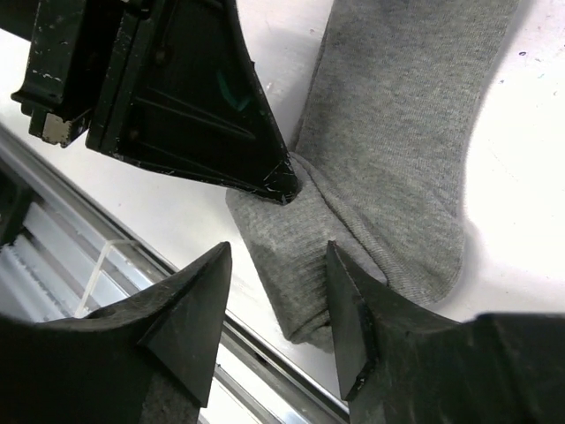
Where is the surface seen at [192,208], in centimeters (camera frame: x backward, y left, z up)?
(-20.9, 5.9, 0.1)

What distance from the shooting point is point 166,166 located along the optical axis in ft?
0.43

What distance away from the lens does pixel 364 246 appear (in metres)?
0.15

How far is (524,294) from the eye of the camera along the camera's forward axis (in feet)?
0.43

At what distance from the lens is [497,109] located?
14.3 centimetres

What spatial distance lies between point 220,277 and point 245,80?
0.07 m

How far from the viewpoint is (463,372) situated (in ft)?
0.13

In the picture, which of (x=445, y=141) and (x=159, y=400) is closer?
(x=159, y=400)

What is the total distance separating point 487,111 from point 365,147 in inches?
2.09

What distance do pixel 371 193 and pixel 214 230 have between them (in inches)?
3.62

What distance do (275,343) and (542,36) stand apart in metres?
0.18

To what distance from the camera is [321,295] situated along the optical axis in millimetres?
146

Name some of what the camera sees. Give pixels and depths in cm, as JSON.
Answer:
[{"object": "sock", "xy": [396, 149], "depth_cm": 15.9}]

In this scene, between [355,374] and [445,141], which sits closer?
[355,374]

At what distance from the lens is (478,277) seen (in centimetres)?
13.9

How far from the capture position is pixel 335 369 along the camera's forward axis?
160 mm

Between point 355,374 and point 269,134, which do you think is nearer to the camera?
point 355,374

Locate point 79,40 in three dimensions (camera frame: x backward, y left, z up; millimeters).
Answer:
(-94, 58, 46)
